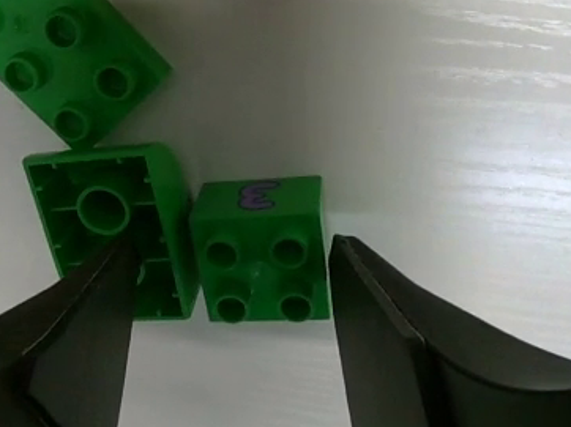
If the green brick at 103,191 is the target, which direction of camera turn would correct the aim, left or right?
left

Treated as a south-up map, would the green lego at 19,8 lie to the north of the green brick at 103,191?
no

Is the gripper's horizontal pixel coordinate larger or smaller than the green lego at 19,8's, when x is measured from the left edge of the camera image?
larger

In the picture, is moving to the green lego at 19,8 from the centre a move away from or towards the left edge?
towards

